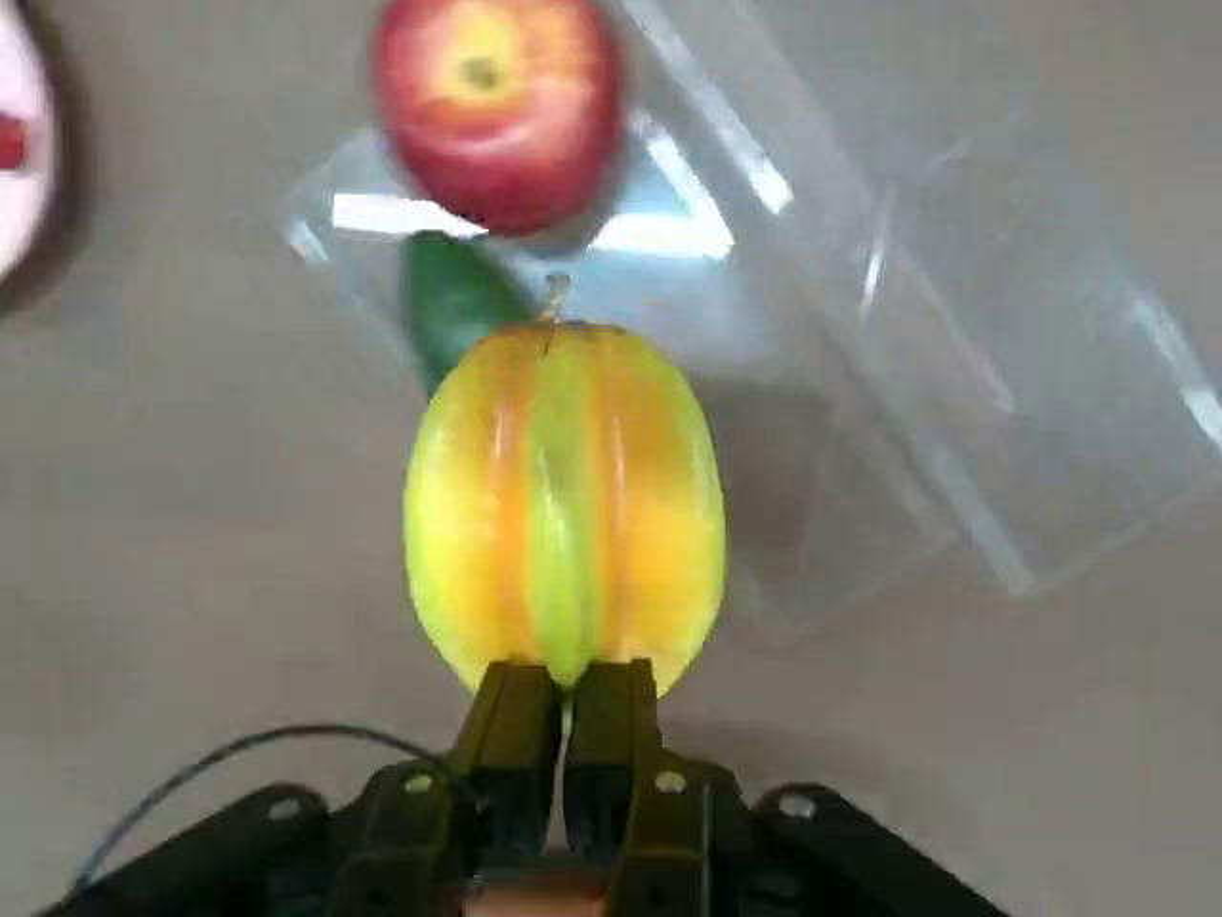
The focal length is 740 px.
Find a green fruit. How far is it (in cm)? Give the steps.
Pixel: (461, 297)
Opposite edges: (405, 328), (492, 262)
Span in the image = sqrt((492 - 405)^2 + (328 - 262)^2) = 109 px
Physical span: about 4.4 cm
Depth = focal length * physical span / span in the image = 740 * 4.4 / 109 = 29.9 cm
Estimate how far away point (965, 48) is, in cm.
32.8
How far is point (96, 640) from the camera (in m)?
0.43
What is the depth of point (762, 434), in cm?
37.5
